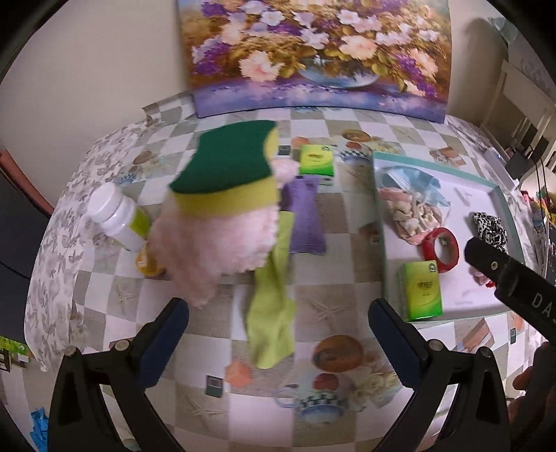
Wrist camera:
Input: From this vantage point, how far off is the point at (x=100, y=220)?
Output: 18.6 cm
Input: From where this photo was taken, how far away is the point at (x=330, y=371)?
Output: 18.1 cm
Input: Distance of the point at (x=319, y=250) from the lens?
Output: 23.8 cm
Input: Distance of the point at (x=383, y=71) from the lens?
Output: 29.9 cm
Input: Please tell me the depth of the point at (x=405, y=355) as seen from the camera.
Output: 6.5 cm
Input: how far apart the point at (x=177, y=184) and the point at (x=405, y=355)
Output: 16.2 cm
